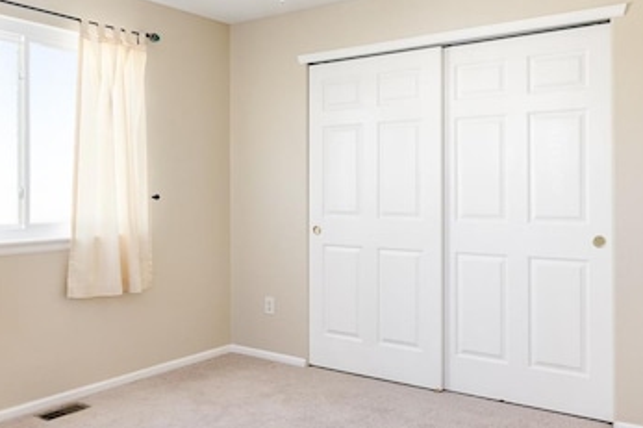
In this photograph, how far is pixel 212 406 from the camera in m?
3.65

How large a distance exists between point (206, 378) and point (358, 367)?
3.27ft

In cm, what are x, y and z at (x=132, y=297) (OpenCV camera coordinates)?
(-121, 53, 408)

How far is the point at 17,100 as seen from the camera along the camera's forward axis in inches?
133

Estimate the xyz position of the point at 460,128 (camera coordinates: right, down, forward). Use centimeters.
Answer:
(81, -51, 403)

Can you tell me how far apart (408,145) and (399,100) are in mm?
289

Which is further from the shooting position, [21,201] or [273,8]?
[273,8]

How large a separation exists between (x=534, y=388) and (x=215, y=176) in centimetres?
245

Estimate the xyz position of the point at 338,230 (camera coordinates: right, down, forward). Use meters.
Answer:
(0.10, 0.11, 4.46)

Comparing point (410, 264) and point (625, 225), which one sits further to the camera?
point (410, 264)

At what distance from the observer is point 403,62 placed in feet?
13.6

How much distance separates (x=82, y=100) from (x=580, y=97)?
273 centimetres

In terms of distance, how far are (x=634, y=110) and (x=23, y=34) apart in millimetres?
3216

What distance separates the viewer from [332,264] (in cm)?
449

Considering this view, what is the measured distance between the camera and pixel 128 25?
3.99 m

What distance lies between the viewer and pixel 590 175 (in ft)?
12.0

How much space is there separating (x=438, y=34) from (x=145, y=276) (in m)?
2.34

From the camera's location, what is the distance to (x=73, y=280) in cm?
363

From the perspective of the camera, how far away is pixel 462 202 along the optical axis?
4.06 meters

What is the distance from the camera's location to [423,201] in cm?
413
